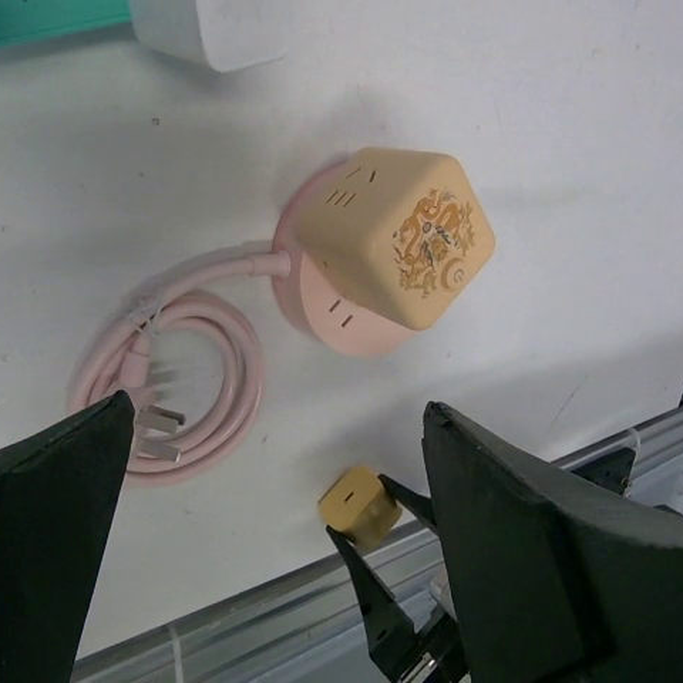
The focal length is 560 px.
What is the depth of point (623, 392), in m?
0.552
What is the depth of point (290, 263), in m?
0.271
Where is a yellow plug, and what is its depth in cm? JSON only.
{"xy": [359, 508], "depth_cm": 35.1}
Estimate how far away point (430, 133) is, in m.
0.313
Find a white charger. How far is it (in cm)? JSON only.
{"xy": [219, 34], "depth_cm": 15.6}
